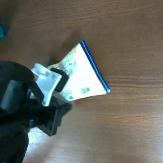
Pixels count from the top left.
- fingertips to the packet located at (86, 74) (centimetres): 27.4
